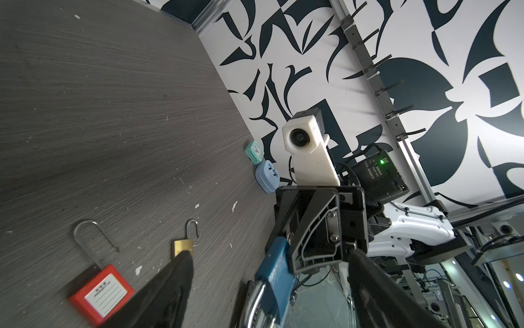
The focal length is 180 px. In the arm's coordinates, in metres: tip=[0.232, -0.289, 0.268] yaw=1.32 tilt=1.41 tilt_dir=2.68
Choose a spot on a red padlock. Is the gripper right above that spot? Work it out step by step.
Red padlock: pixel (108, 292)
Spot straight below the gripper: (78, 326)
Offset right in the image ~ 0.005 m
Offset up in the image ~ 0.026 m
Image right, in the arm's axes = (cos(yaw), sin(yaw)) = (cos(1.32), sin(1.32)) = (0.248, 0.969)
Image up, in the arm's axes = (-sin(yaw), cos(yaw)) = (-0.969, 0.248)
Move = offset right * image right + offset up * image up = 0.005 * (0.248, 0.969) + 0.026 * (-0.969, 0.248) = (-0.024, 0.011) m
Target = tip + move = (0.232, -0.289) + (-0.024, 0.011) = (0.208, -0.278) m
Length of the move = sqrt((-0.024)**2 + 0.011**2) = 0.026 m
Lined up (within 0.02 m)? 0.026 >= 0.02, so no
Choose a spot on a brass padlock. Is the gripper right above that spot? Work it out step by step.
Brass padlock: pixel (184, 244)
Spot straight below the gripper: (78, 326)
Offset right in the image ~ 0.083 m
Offset up in the image ~ 0.108 m
Image right, in the arm's axes = (cos(yaw), sin(yaw)) = (cos(1.32), sin(1.32)) = (0.248, 0.969)
Image up, in the arm's axes = (-sin(yaw), cos(yaw)) = (-0.969, 0.248)
Move = offset right * image right + offset up * image up = 0.083 * (0.248, 0.969) + 0.108 * (-0.969, 0.248) = (-0.084, 0.107) m
Target = tip + move = (0.232, -0.289) + (-0.084, 0.107) = (0.148, -0.182) m
Length of the move = sqrt((-0.084)**2 + 0.107**2) = 0.136 m
Lined up (within 0.02 m)? 0.136 >= 0.02, so no
